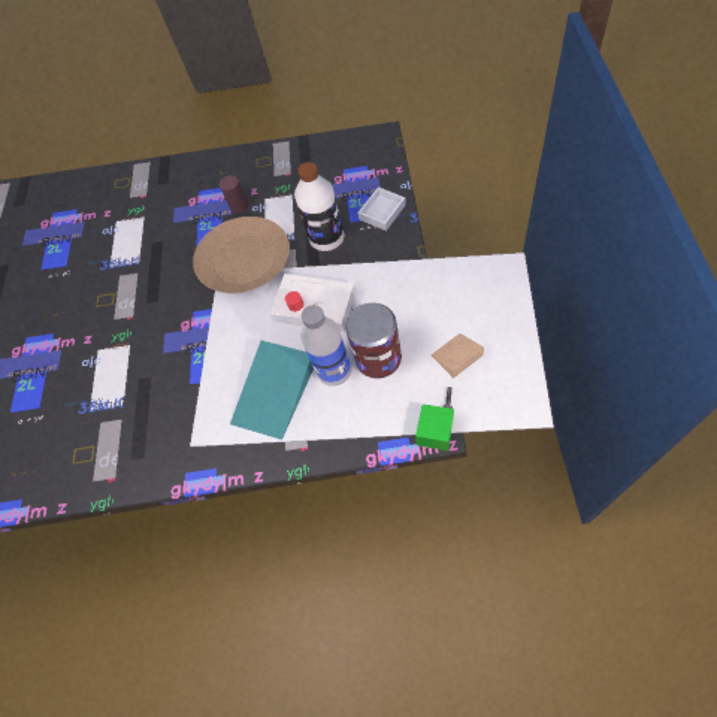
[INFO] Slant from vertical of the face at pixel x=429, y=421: 90 degrees
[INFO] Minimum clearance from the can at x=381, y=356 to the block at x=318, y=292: 4.1 cm
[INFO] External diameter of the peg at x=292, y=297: 2.7 cm
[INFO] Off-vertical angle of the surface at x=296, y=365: 77 degrees
